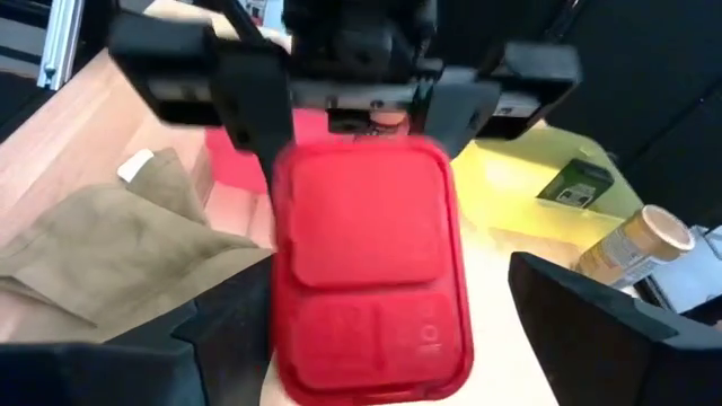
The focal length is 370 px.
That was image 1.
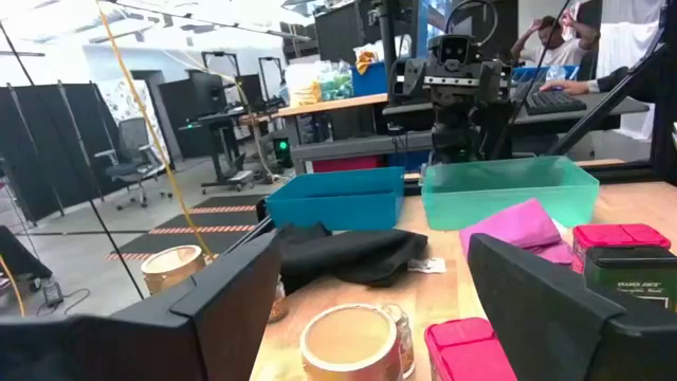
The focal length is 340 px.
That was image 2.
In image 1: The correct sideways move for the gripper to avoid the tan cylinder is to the left.
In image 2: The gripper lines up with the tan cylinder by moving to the left.
